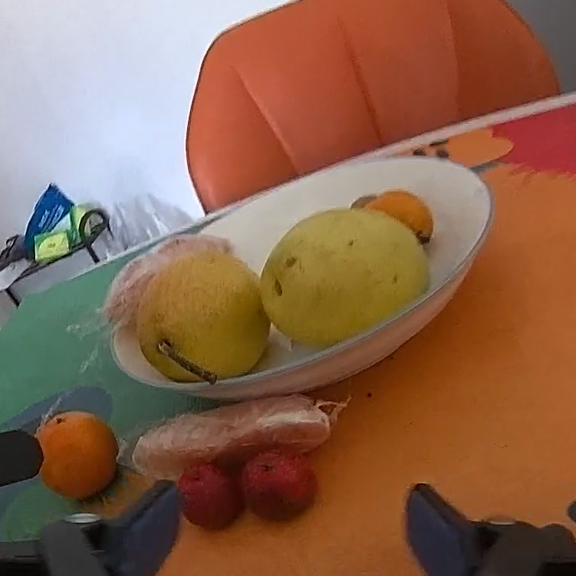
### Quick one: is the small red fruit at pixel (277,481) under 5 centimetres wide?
Yes.

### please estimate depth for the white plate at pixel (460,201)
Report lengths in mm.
268 millimetres.

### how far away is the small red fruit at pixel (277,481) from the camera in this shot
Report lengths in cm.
19.2 centimetres.

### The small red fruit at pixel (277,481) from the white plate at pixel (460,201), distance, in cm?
16.7 centimetres.

